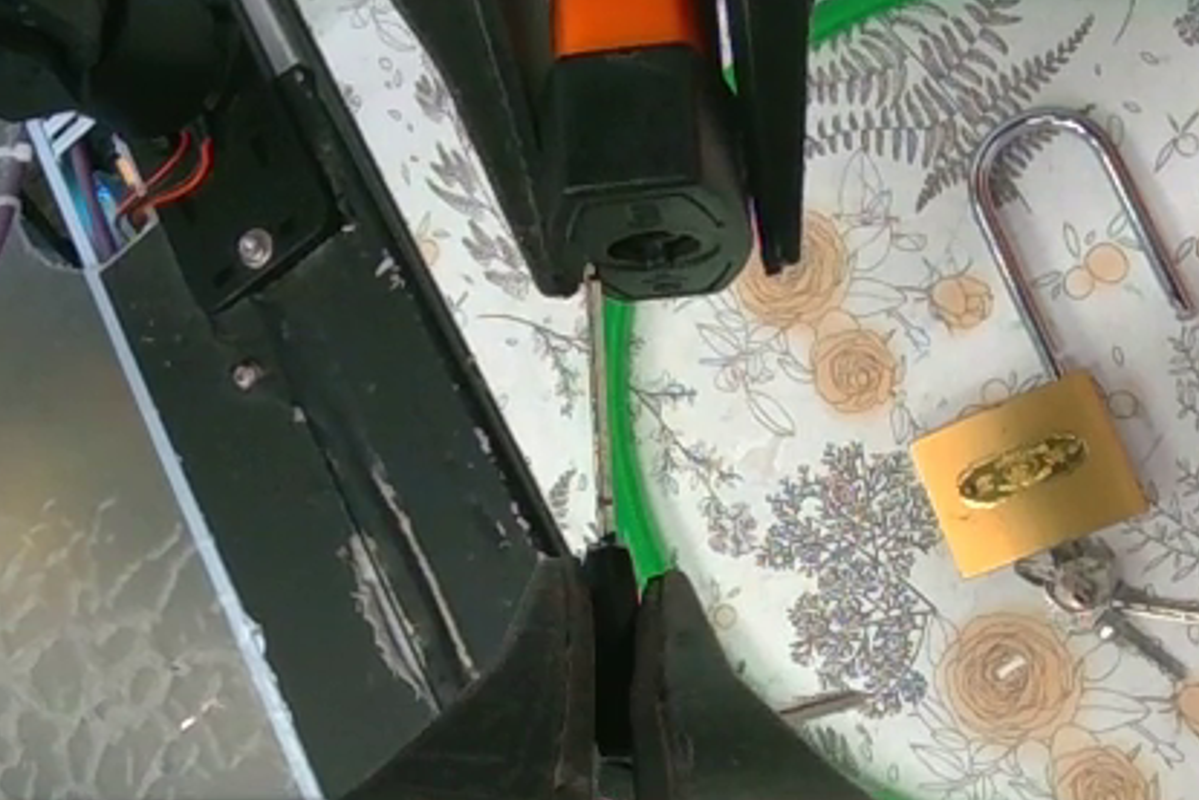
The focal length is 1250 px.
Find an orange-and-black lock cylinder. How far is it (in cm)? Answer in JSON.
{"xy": [639, 125], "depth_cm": 13.2}
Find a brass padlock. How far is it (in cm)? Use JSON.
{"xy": [1029, 477], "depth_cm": 36.3}
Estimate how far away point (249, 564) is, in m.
0.477
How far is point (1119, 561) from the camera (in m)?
0.367
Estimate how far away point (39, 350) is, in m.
0.529
